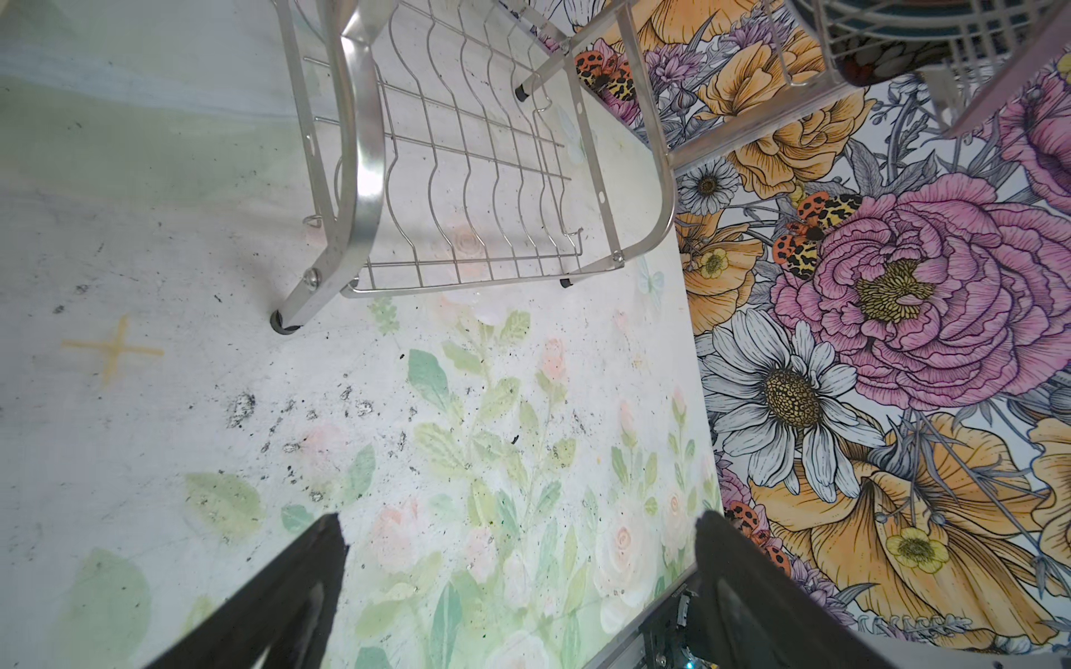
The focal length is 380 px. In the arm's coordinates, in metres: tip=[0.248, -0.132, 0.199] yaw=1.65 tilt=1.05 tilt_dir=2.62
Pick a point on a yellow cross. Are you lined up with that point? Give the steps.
Yellow cross: at (113, 349)
Where the gripper would land if lowered straight down: (292, 496)
Offset right in the image ≈ -0.090 m
Offset up in the image ≈ 0.066 m
Image right, in the arm's axes = (cos(yaw), sin(yaw)) = (cos(1.65), sin(1.65)) = (-0.079, 0.997)
Image up, in the arm's axes = (-sin(yaw), cos(yaw)) = (-0.997, -0.079)
Move = offset right × image right + offset up × image up = -0.090 × (-0.079, 0.997) + 0.066 × (-0.997, -0.079) = (-0.059, -0.095) m
New position = tip + move = (0.248, -0.132) + (-0.059, -0.095) = (0.189, -0.227) m
Distance to move = √((-0.059)² + (-0.095)²) = 0.112 m
Lined up (within 0.02 m)? 0.112 ≥ 0.02, so no
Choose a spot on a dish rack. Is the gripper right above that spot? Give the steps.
Dish rack: at (448, 203)
Where the gripper would land if lowered straight down: (292, 496)
Offset right in the image ≈ 0.089 m
Offset up in the image ≈ 0.232 m
Image right, in the arm's axes = (cos(yaw), sin(yaw)) = (cos(1.65), sin(1.65)) = (-0.079, 0.997)
Image up, in the arm's axes = (-sin(yaw), cos(yaw)) = (-0.997, -0.079)
Move = offset right × image right + offset up × image up = 0.089 × (-0.079, 0.997) + 0.232 × (-0.997, -0.079) = (-0.238, 0.070) m
New position = tip + move = (0.248, -0.132) + (-0.238, 0.070) = (0.010, -0.062) m
Distance to move = √((-0.238)² + 0.070²) = 0.248 m
Lined up (within 0.02 m)? 0.248 ≥ 0.02, so no
